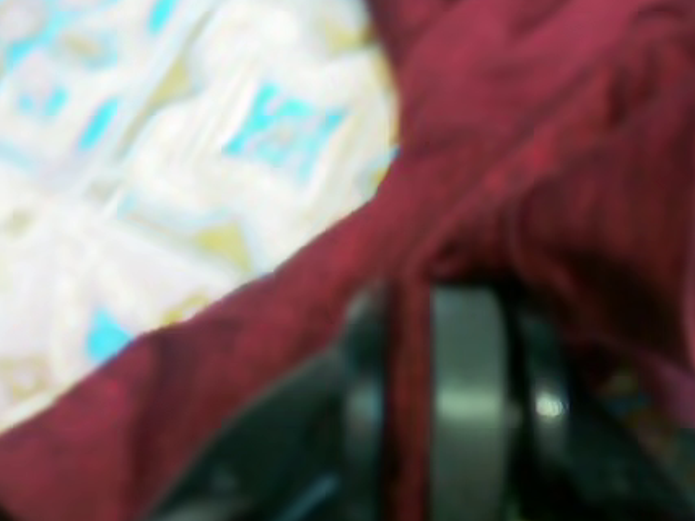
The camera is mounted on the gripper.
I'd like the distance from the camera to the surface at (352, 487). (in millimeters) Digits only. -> 88
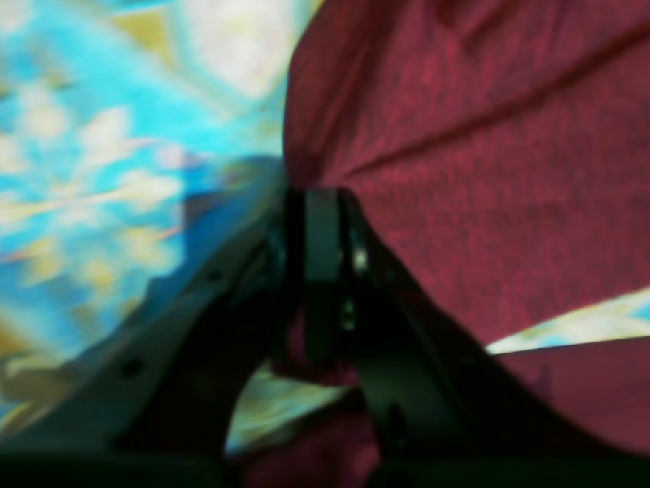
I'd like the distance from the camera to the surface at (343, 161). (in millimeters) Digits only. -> 108
